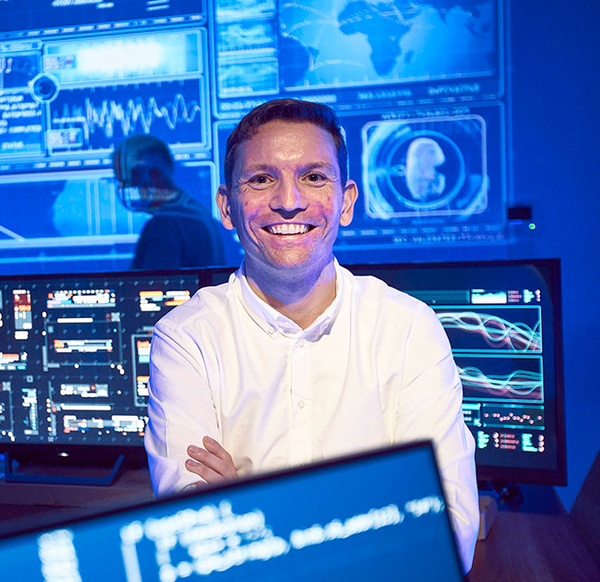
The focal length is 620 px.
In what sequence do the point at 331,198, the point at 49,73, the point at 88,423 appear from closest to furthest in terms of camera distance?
the point at 331,198 → the point at 88,423 → the point at 49,73

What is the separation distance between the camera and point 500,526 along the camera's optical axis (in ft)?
4.14

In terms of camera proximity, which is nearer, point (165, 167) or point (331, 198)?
point (331, 198)

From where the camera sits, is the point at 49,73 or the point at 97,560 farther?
the point at 49,73

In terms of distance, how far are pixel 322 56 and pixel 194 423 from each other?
1721 mm

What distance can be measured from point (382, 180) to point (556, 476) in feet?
4.56

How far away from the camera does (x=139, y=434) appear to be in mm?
1444

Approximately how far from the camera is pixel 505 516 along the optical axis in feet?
4.31

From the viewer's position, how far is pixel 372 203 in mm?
2398

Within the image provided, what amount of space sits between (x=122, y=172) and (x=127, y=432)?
1431 millimetres

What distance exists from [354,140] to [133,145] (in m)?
0.92

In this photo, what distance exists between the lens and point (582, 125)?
222cm

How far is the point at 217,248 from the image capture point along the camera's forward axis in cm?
252

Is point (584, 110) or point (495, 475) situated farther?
point (584, 110)

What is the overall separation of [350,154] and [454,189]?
1.39 ft

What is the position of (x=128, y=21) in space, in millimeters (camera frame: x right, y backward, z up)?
(-703, -2510, 1102)

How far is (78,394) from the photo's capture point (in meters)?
1.46

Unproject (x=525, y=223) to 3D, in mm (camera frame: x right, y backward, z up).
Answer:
(830, -2270, 251)

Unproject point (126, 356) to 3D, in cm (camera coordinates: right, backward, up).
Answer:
(-40, -144, -15)

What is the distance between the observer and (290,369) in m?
1.18

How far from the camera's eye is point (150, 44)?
2.50 m

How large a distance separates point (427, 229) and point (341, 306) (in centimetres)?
123

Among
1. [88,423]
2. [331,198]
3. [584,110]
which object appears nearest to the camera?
[331,198]
